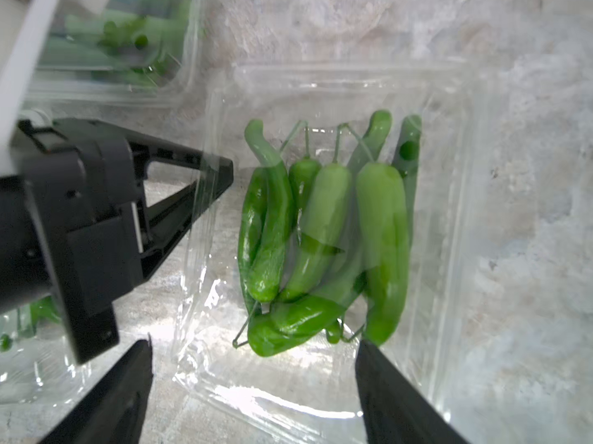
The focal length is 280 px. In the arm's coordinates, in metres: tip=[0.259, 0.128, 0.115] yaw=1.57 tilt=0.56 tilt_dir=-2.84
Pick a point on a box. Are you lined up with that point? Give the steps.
Box: at (450, 205)
Going straight down, the gripper lands at: (282, 295)
Offset right in the image ~ 0.108 m
Offset up in the image ~ 0.052 m
Image right, in the arm's axes = (cos(yaw), sin(yaw)) = (cos(1.57), sin(1.57)) = (0.001, 1.000)
Image up, in the arm's axes = (-sin(yaw), cos(yaw)) = (-1.000, 0.001)
Move = offset right * image right + offset up * image up = 0.108 * (0.001, 1.000) + 0.052 * (-1.000, 0.001) = (-0.052, 0.108) m
New position = tip + move = (0.259, 0.128) + (-0.052, 0.108) = (0.207, 0.236) m
Length of the move = sqrt((-0.052)**2 + 0.108**2) = 0.120 m
Lined up (within 0.02 m)? 0.120 >= 0.02, so no
